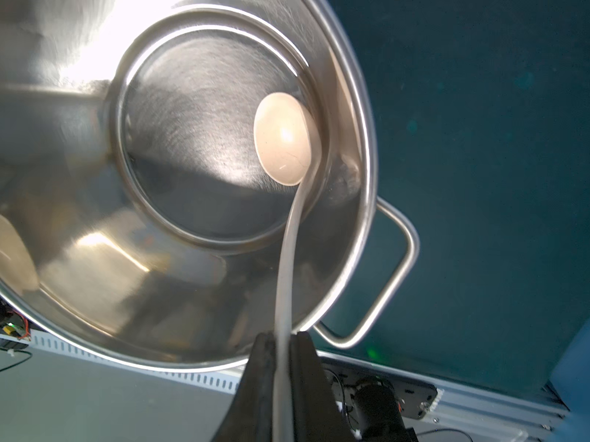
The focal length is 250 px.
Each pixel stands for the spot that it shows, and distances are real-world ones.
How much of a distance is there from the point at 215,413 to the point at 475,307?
45.5 centimetres

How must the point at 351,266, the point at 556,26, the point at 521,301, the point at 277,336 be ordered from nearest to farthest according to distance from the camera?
the point at 277,336, the point at 351,266, the point at 556,26, the point at 521,301

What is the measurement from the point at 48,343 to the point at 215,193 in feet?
1.26

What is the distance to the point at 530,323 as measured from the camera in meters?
0.40

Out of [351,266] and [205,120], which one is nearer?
[351,266]

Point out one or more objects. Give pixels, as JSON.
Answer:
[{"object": "spoon", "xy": [282, 144]}]

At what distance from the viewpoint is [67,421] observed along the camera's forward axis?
0.45m

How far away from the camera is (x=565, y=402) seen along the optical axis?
453 mm

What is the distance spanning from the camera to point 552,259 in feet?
1.18

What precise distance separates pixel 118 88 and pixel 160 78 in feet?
0.16

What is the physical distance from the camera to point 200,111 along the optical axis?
27.4 cm

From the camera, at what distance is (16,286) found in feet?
0.51

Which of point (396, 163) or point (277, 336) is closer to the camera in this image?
point (277, 336)

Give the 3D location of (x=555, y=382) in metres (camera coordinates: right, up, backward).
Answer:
(0.416, -0.242, -0.444)

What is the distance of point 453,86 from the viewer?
280 millimetres

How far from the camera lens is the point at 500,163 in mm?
313

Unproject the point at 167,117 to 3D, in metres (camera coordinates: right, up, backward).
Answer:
(-0.149, 0.113, -0.274)

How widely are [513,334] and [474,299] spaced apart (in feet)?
0.30
